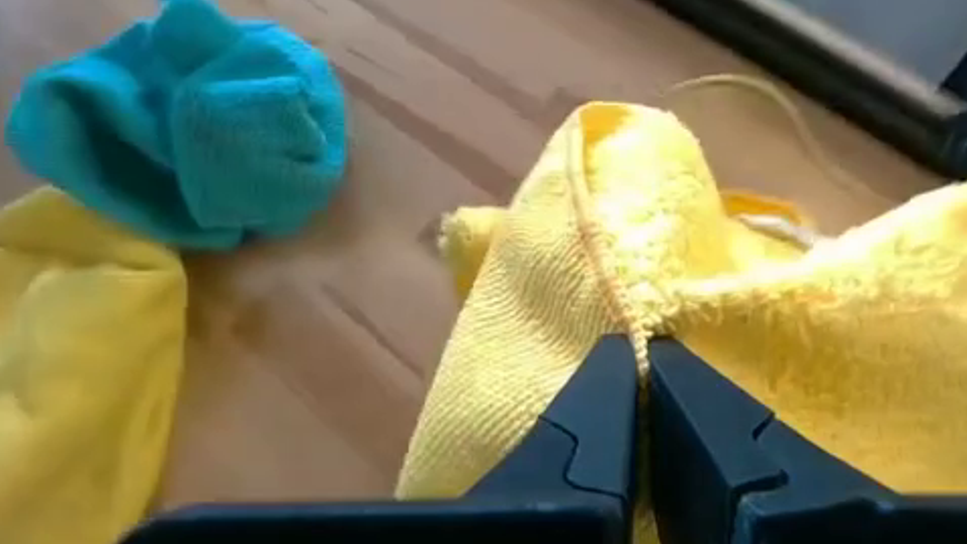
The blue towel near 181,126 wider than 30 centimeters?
Nope.
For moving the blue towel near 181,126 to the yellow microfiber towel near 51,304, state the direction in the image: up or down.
Down.
